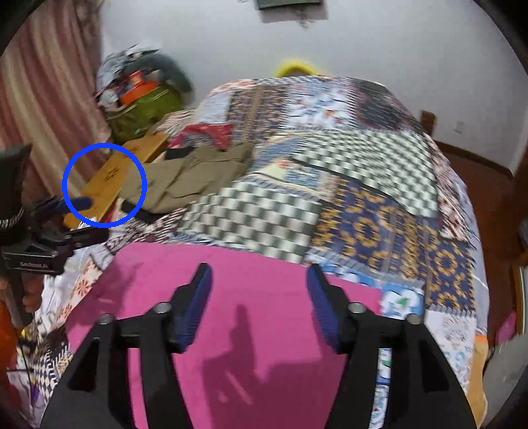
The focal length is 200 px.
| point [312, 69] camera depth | 104.1 cm |
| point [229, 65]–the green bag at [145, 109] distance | 69.1 cm |
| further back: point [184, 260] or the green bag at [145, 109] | the green bag at [145, 109] |
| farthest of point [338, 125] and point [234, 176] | point [338, 125] |
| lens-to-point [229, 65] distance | 116.4 cm |
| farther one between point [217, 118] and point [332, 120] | point [217, 118] |
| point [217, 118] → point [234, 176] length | 33.9 cm |
